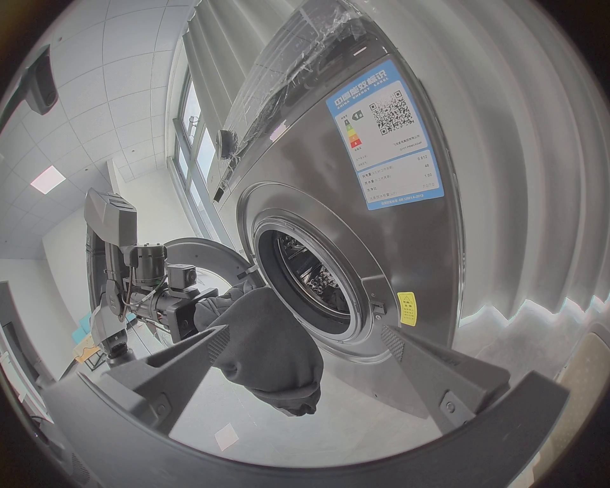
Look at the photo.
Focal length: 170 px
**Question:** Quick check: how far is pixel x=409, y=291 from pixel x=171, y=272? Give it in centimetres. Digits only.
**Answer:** 30.1

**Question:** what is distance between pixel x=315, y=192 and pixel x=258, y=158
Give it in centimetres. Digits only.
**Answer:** 11.1

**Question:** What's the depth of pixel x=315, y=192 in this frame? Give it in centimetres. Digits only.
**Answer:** 18.4

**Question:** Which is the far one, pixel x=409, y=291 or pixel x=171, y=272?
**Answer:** pixel x=171, y=272

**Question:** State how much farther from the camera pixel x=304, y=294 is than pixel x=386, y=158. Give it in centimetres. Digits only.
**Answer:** 39.6

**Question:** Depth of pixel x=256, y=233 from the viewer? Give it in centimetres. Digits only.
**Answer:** 37.7

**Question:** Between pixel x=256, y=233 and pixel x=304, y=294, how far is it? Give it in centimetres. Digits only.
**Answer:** 25.2

